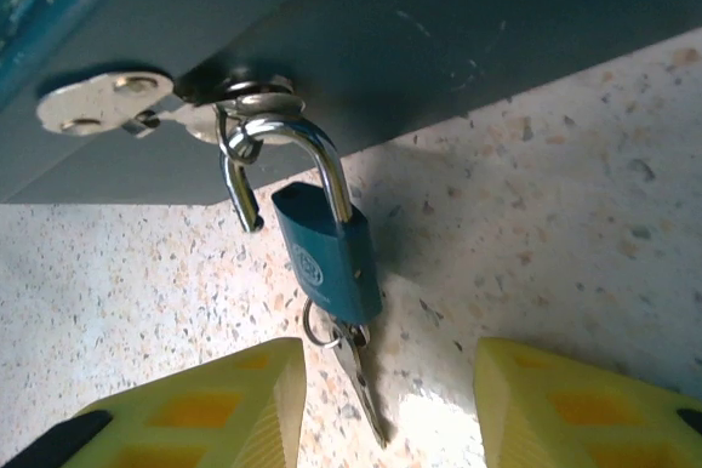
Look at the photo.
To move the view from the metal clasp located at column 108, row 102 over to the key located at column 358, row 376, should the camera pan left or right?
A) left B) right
B
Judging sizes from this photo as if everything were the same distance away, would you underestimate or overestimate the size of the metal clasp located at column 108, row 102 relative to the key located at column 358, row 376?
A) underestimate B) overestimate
B
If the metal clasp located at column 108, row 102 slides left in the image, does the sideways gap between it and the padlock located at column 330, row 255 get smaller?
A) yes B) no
B
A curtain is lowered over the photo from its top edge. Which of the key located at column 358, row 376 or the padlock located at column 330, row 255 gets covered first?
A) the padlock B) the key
A
